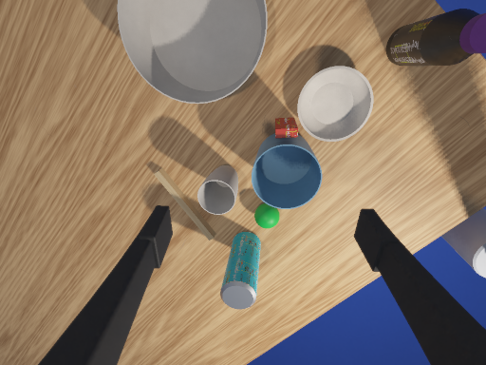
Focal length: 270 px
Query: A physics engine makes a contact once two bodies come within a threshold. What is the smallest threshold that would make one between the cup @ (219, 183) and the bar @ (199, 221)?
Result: Approx. 6.1 cm.
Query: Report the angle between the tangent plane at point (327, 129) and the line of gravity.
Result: Approx. 52°.
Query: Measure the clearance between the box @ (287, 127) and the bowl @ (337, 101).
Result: Approx. 0.5 cm.
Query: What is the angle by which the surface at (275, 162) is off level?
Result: Approx. 0°.
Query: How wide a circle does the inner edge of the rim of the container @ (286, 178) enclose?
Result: Approx. 9.0 cm.
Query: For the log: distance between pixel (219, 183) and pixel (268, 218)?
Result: Approx. 10.2 cm.
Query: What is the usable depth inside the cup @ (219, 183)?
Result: Approx. 7.9 cm.
